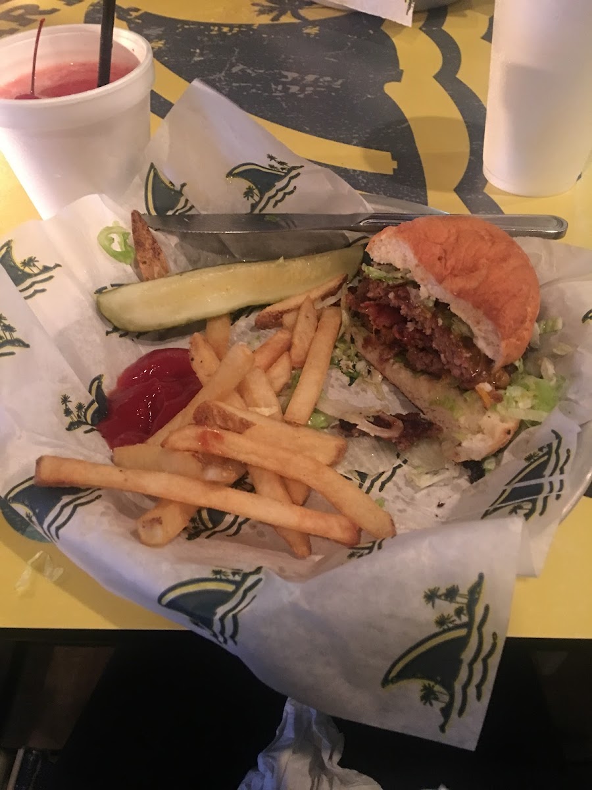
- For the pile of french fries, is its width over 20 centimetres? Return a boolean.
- False
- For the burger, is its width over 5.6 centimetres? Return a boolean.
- True
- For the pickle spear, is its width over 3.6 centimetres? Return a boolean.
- False
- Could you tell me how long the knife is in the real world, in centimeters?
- 21.0 centimetres
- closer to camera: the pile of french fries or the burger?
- The pile of french fries
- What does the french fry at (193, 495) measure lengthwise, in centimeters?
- 12.2 centimetres
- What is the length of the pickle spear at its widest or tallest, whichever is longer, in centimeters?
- 12.9 centimetres
